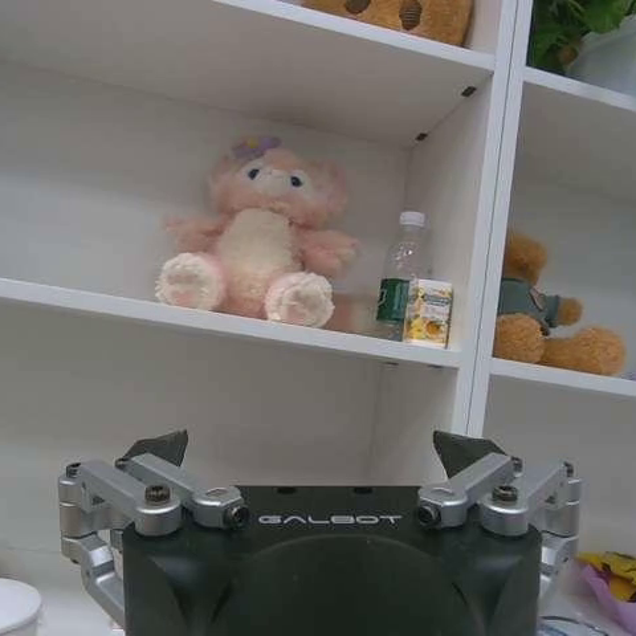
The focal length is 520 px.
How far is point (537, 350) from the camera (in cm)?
59.9
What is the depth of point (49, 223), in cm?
73.2
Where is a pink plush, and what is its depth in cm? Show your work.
Location: (259, 261)
Opposite edges: (184, 220), (357, 246)
Size in the image = √((357 - 184)² + (246 - 220)²) = 175 px
True size ≈ 22.3 cm
Depth = focal length × true size / size in the image = 520 × 22.3 / 175 = 66.3 cm
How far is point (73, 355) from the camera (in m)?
0.727
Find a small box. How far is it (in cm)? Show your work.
Location: (427, 314)
Opposite edges: (406, 310), (449, 315)
Size in the image = √((449 - 406)² + (315 - 310)²) = 43 px
True size ≈ 5.0 cm
Depth = focal length × true size / size in the image = 520 × 5.0 / 43 = 60.5 cm
